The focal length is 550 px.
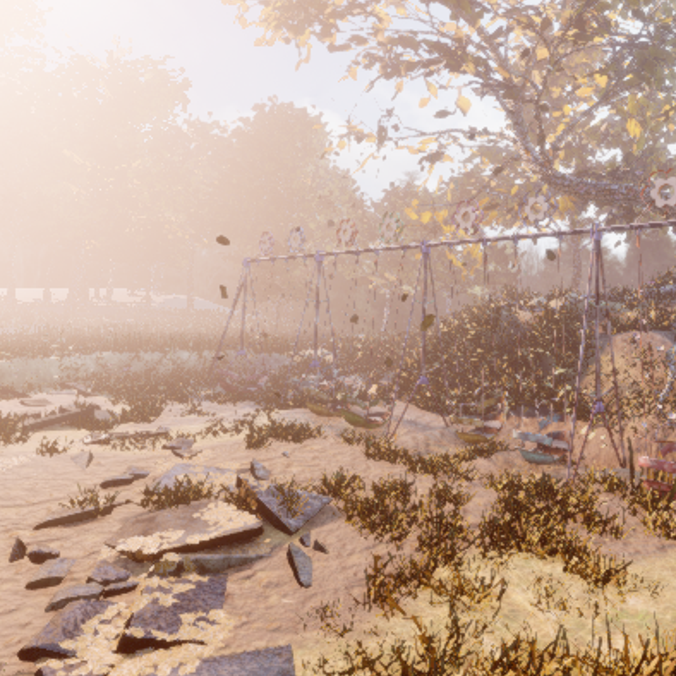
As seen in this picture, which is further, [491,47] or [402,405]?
[491,47]

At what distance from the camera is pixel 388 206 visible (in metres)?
69.6

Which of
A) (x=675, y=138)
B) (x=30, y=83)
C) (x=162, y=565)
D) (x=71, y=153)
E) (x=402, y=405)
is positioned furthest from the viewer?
(x=30, y=83)

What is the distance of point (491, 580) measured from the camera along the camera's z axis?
25.6ft

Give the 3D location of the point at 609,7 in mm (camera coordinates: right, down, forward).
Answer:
(10660, -12950, 18752)

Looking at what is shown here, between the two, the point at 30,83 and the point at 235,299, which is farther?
the point at 30,83

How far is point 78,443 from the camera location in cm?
1649

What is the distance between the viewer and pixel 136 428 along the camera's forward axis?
18.5 m

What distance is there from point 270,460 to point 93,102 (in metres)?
68.1

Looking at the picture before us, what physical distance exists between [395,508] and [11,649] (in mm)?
5734

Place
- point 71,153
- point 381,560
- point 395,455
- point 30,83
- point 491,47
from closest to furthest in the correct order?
point 381,560, point 395,455, point 491,47, point 71,153, point 30,83

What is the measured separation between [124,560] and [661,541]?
8845mm

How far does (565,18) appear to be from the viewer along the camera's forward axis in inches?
861

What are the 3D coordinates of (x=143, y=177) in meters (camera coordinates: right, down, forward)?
(-24.85, -21.33, 72.34)

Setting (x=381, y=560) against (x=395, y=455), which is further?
(x=395, y=455)

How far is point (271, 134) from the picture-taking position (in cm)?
6292

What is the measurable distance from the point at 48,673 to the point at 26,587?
2.23 metres

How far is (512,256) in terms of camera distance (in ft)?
191

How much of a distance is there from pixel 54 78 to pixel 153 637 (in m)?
81.7

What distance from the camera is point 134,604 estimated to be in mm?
7600

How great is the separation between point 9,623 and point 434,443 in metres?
12.0

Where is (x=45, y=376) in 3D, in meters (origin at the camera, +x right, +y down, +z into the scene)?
(-13.18, 1.43, 27.59)

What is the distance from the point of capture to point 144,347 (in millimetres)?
35001
